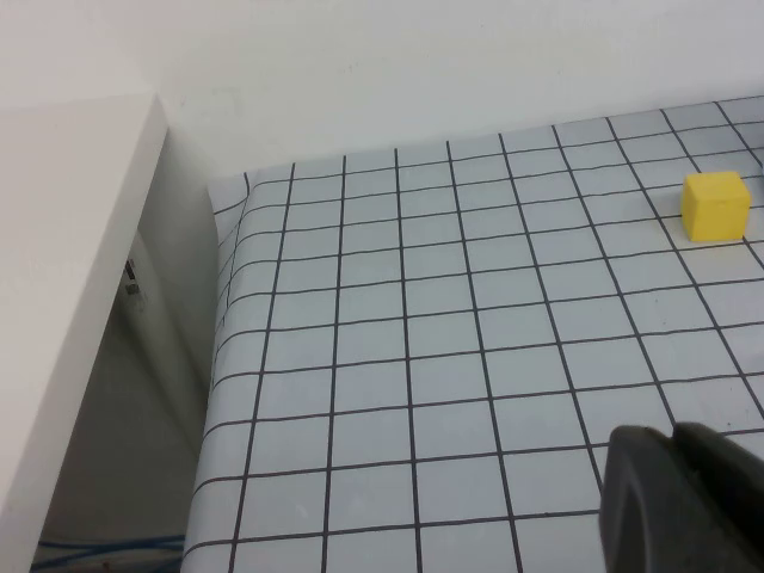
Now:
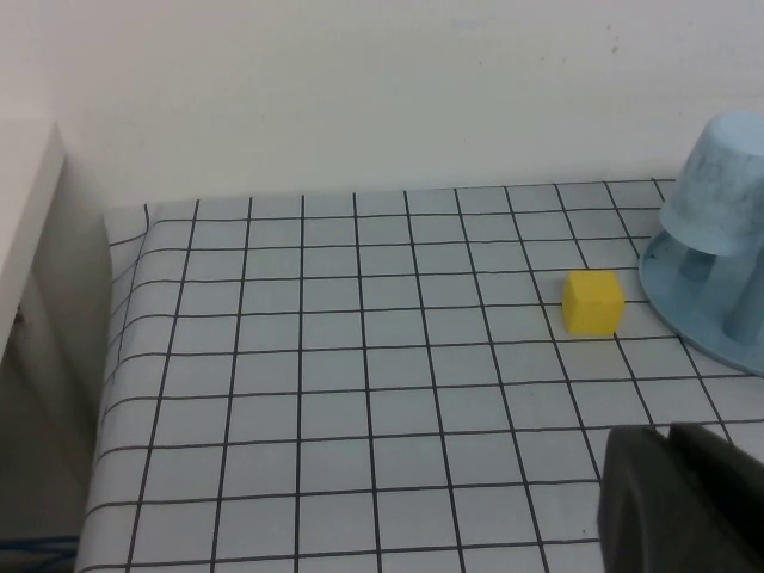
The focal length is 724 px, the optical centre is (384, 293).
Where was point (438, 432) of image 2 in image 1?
[556, 342]
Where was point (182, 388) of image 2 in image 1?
[289, 322]
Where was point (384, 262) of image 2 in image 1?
[484, 200]
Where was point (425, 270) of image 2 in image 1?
[527, 200]
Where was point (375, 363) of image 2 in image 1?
[482, 286]
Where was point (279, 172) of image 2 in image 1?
[371, 125]
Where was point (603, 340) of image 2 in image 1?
[731, 245]
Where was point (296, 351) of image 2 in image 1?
[400, 282]
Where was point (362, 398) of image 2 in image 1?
[471, 317]
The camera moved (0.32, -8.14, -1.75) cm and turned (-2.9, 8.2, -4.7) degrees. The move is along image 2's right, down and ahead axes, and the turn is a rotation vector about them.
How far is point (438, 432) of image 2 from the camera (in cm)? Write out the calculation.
Same point in image 1: (556, 342)
Lens distortion: small
Corrected for the turn = (556, 342) rotated by (2.9, -8.2, 4.7) degrees = (446, 314)
Disparity in y = 314 - 432 = -118 px
Pixels from centre = 314 - 293 = 21 px
Depth = (focal length × move down - pixels from centre × move ahead) / disparity = (724 × (-8.14) - 21 × (-1.75)) / (-118) = (-5893.36 - (-36.75)) / (-118) = -5856.61 / (-118) = 49.6 cm
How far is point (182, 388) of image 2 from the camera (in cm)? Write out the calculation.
Same point in image 1: (289, 322)
Lens distortion: small
Corrected for the turn = (289, 322) rotated by (2.9, -8.2, 4.7) degrees = (180, 273)
Disparity in y = 273 - 388 = -115 px
Pixels from centre = 273 - 293 = -20 px
Depth = (focal length × move down - pixels from centre × move ahead) / disparity = (724 × (-8.14) - (-20) × (-1.75)) / (-115) = (-5893.36 - 35) / (-115) = -5928.36 / (-115) = 51.6 cm
